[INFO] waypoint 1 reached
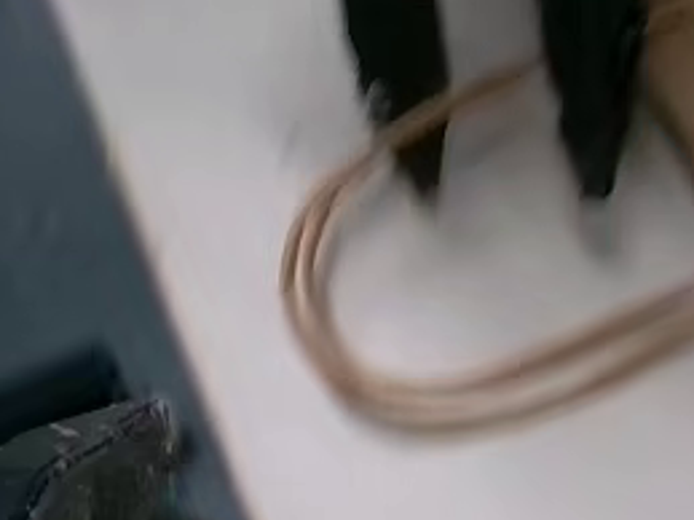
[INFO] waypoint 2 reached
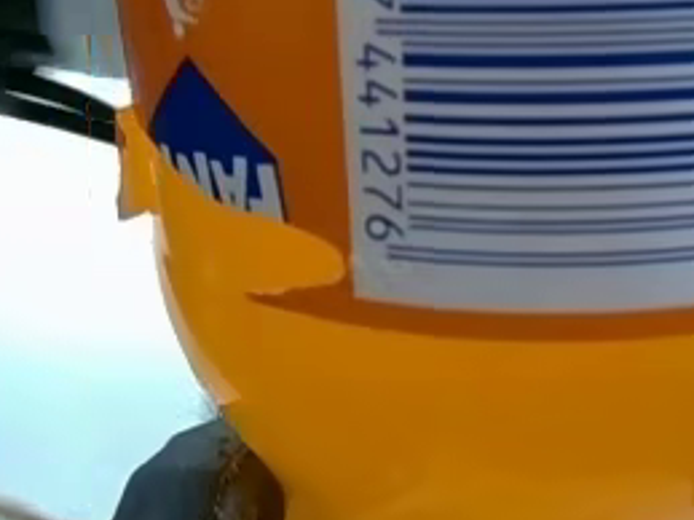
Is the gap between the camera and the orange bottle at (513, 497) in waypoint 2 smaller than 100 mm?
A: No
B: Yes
B: Yes
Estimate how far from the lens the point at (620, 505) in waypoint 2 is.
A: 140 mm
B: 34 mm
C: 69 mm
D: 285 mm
C: 69 mm
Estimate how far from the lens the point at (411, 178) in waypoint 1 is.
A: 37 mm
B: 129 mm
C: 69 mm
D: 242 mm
D: 242 mm
